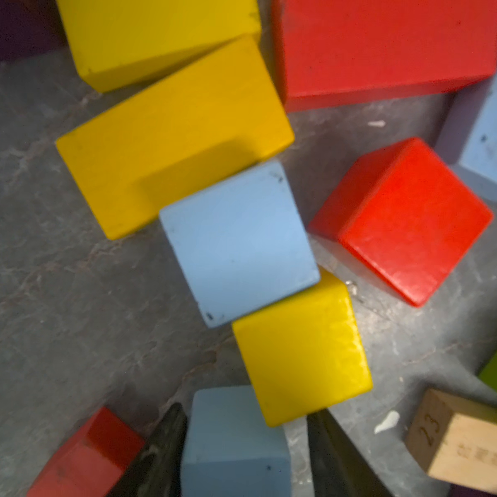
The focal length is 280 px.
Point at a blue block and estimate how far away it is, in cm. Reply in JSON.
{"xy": [233, 228], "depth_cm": 6.5}
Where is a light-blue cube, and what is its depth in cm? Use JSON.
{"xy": [236, 454], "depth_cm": 7.4}
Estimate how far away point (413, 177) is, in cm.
6.6
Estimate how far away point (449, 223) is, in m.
0.068
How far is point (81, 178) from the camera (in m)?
0.075
